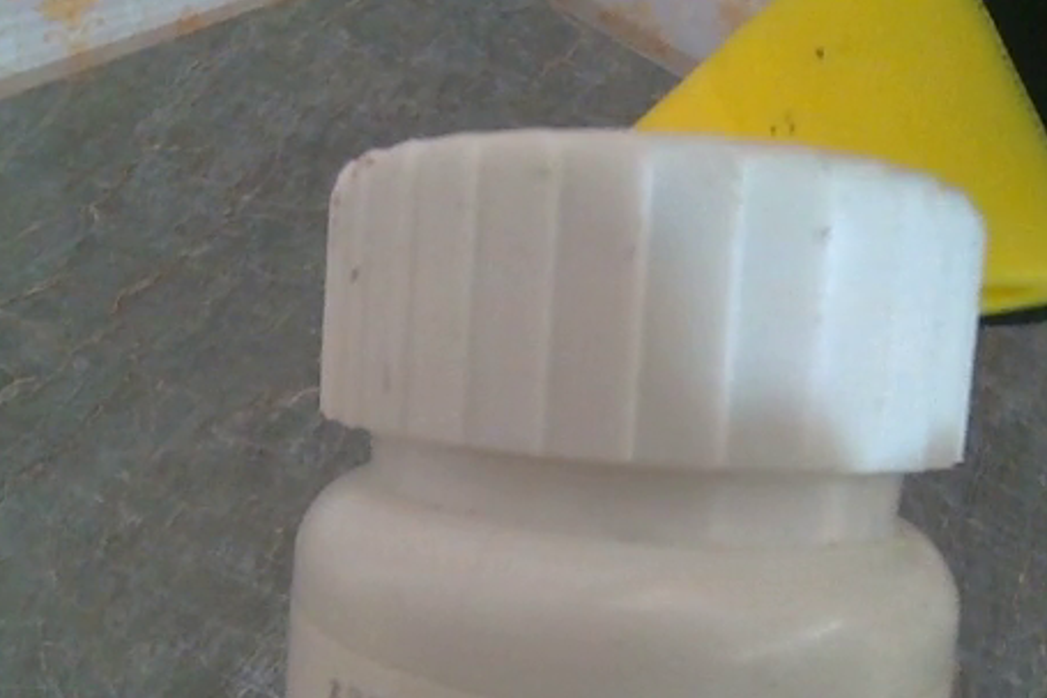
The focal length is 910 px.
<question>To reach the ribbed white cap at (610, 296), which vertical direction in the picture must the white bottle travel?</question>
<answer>up</answer>
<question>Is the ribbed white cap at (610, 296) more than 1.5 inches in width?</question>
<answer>nope</answer>
